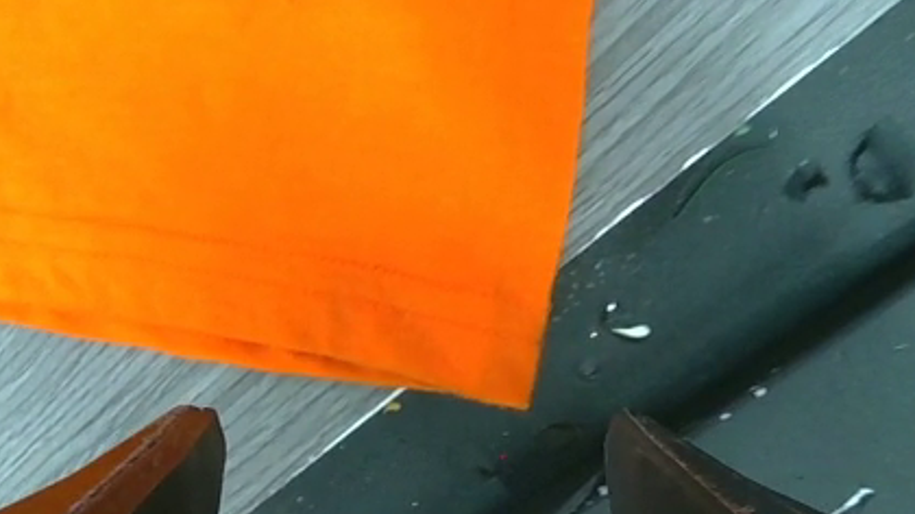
Straight-line range from the fingertips to the cloth at <184, 79>: 0.088 m.
